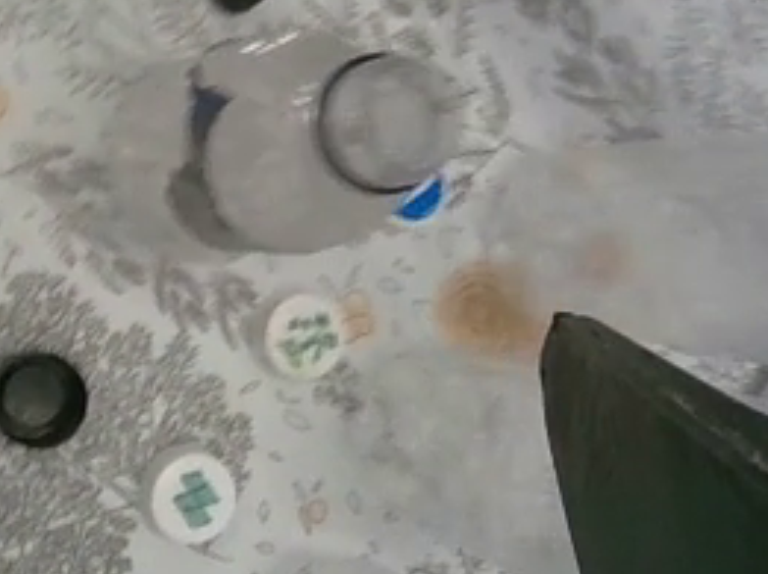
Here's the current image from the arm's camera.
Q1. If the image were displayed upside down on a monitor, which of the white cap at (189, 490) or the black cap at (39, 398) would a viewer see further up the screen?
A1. the white cap

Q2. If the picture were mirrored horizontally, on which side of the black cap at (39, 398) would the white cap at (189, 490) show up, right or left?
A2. left

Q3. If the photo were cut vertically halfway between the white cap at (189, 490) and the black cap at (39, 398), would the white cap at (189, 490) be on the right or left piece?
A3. right

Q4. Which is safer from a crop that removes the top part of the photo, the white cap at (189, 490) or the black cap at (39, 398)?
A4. the white cap

